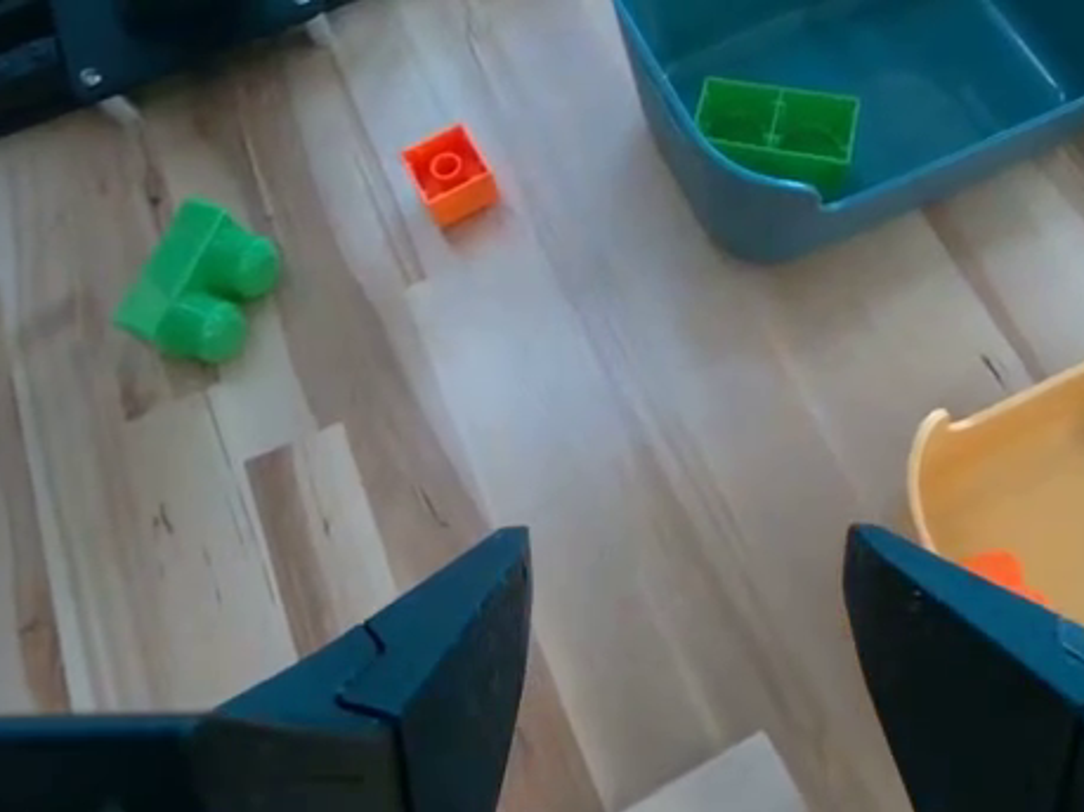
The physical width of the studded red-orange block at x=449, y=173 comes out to 3 centimetres.
